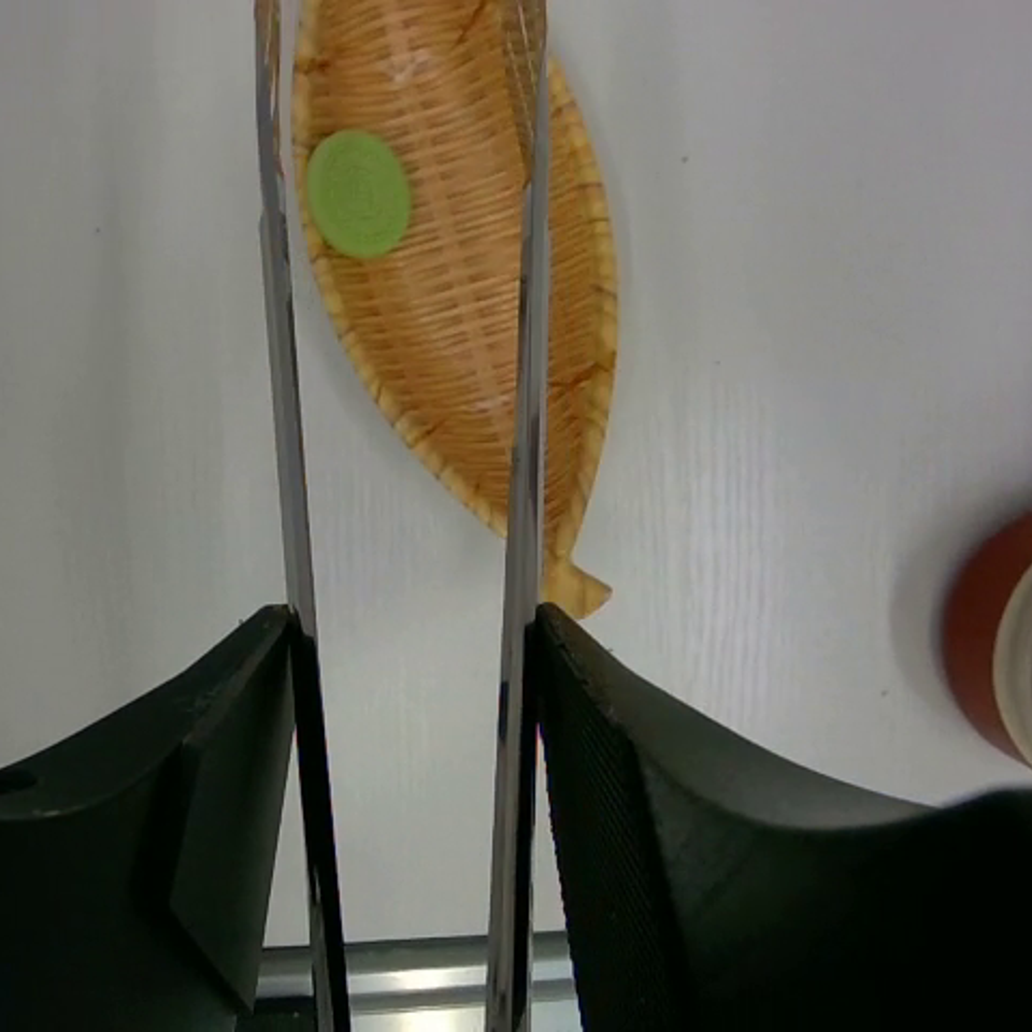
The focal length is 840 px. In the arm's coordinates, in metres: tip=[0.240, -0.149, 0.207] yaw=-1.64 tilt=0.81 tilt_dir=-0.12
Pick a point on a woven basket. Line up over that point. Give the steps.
Woven basket: pixel (400, 69)
Going straight down, the gripper lands at: (392, 535)
Error right in the image ~ 0.004 m
Error up in the image ~ 0.172 m
Image right, in the arm's axes = (cos(yaw), sin(yaw)) = (cos(-1.64), sin(-1.64)) = (-0.069, -0.998)
Image up, in the arm's axes = (-sin(yaw), cos(yaw)) = (0.998, -0.069)
Move = error right * image right + error up * image up = 0.004 * (-0.069, -0.998) + 0.172 * (0.998, -0.069) = (0.171, -0.016) m
Goal = tip + move = (0.240, -0.149) + (0.171, -0.016) = (0.411, -0.165) m
Distance to move = sqrt(0.171**2 + (-0.016)**2) = 0.172 m
Lined up already (within 0.02 m)? 0.172 >= 0.02, so no
